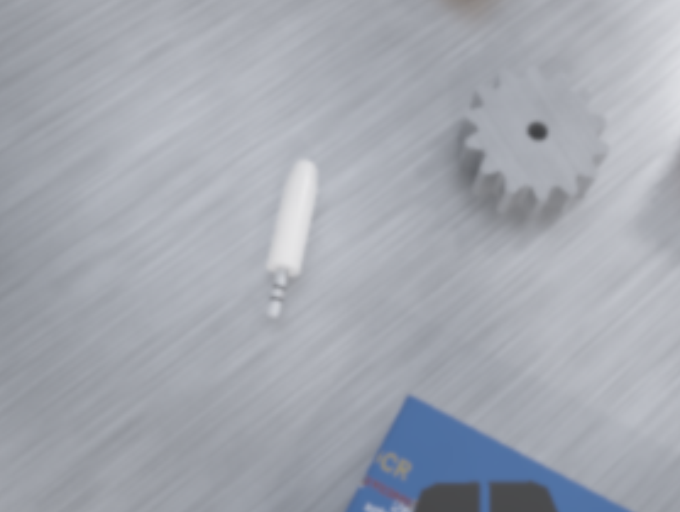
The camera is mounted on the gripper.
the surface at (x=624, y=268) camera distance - 26.5cm
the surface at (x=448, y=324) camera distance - 25.7cm
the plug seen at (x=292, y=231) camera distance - 25.6cm
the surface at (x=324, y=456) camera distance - 24.1cm
